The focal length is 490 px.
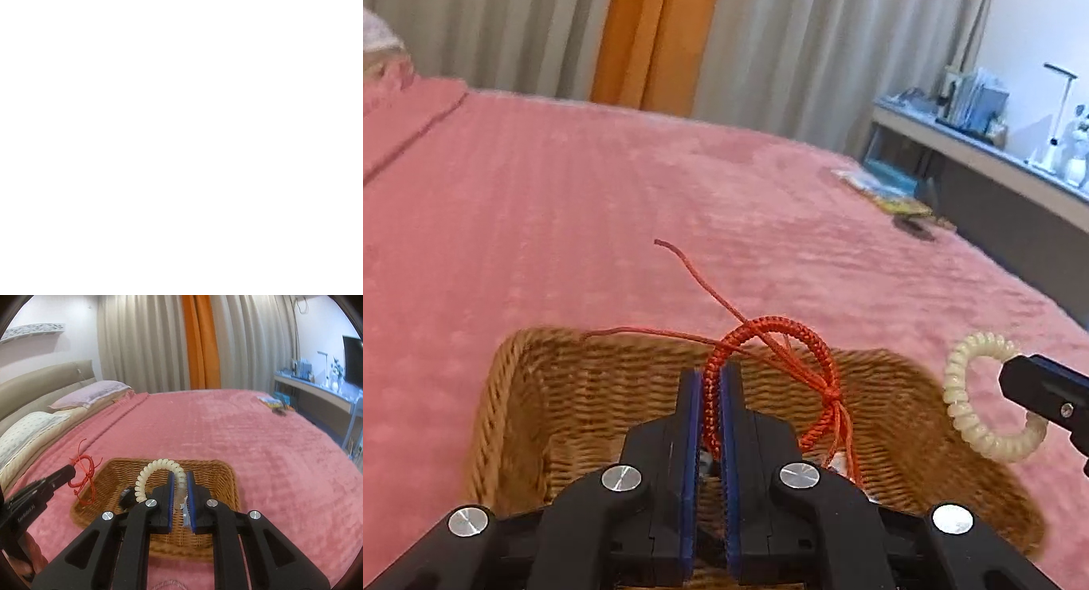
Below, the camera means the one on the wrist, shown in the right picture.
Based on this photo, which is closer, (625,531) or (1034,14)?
(625,531)

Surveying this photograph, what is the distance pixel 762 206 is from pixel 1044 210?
1428 millimetres

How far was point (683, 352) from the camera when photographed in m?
0.295

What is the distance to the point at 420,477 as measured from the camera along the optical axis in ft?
0.717

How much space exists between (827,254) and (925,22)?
1.998m

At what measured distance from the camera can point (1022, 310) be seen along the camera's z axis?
0.691m

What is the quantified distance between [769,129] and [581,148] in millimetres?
1372

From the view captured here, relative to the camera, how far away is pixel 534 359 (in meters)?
0.262

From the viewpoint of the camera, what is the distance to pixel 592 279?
0.454 meters

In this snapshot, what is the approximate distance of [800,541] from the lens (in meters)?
0.071

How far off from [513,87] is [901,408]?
6.047 ft

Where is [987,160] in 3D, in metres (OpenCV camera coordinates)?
(0.918, -0.454, 1.499)

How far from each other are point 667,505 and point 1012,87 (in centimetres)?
249.2

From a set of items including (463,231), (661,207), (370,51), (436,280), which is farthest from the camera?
(370,51)

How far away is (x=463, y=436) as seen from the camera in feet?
0.833

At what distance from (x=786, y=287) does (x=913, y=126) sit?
1.671 meters

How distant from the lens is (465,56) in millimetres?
1535

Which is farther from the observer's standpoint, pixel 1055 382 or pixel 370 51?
pixel 370 51

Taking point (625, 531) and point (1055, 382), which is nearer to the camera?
point (625, 531)

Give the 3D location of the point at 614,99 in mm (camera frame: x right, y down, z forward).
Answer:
(-442, -778, 1820)

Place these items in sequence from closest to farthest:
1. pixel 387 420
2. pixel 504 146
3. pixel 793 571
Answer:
pixel 793 571
pixel 387 420
pixel 504 146

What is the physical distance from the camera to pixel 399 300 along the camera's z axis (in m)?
0.336

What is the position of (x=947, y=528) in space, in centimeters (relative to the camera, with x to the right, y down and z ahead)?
(3.5, 3.8, 6.7)
